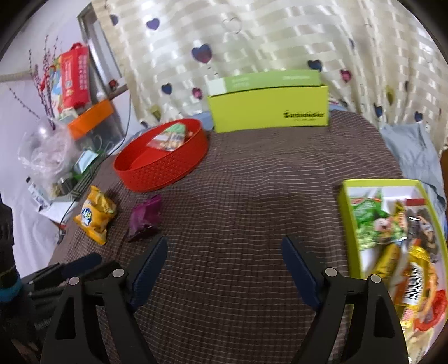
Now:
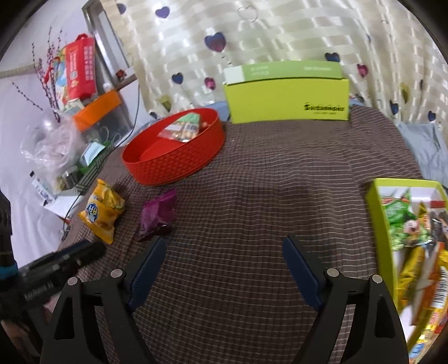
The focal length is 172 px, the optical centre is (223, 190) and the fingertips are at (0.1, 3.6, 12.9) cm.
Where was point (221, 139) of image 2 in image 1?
[204, 148]
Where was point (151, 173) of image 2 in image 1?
[139, 180]
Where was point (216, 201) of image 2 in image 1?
[197, 205]
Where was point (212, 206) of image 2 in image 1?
[193, 210]
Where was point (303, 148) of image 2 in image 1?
[279, 154]
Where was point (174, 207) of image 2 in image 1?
[159, 211]
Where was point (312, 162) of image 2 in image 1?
[285, 167]
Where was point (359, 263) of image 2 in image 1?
[329, 260]
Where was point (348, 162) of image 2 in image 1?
[321, 166]
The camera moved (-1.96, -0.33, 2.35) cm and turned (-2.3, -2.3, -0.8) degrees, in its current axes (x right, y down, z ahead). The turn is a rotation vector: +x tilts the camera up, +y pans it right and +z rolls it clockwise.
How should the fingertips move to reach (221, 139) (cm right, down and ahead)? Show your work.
Match in image 1: (204, 148)
Lens distortion: small
With the camera's turn undone = (204, 148) rotated by (2.3, 2.3, 0.8) degrees = (211, 141)
Shift in x = 211 - 221 = -10 px
Pixels from centre = 211 - 223 = -12 px
Depth = (focal length * move right - pixels from centre * move ahead) / shift = (172 * (-1.96) - (-12) * 2.35) / (-10) = (-337.12 - (-28.2)) / (-10) = -308.92 / (-10) = 30.9 cm
Right of the camera ~ -0.3 cm
Down from the camera ~ -9.4 cm
Offset = (right, down, depth) - fingertips = (-0.3, -9.4, 30.9) - (0.1, 3.6, 12.9) = (-0.4, -13.0, 18.0) cm
Between the fingers? no
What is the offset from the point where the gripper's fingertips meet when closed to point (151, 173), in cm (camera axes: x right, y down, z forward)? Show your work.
Match in image 1: (139, 180)
Lens distortion: small
With the camera's turn undone = (139, 180) rotated by (2.3, 2.3, 0.8) degrees = (147, 172)
Shift in x = 147 - 151 = -4 px, too small to triangulate
Estimated depth ~ 25.8 cm
Right of the camera ~ -11.6 cm
Down from the camera ~ -2.7 cm
Offset = (right, down, depth) - fingertips = (-11.6, -2.7, 25.8) - (0.1, 3.6, 12.9) = (-11.7, -6.3, 12.9) cm
Between the fingers? no
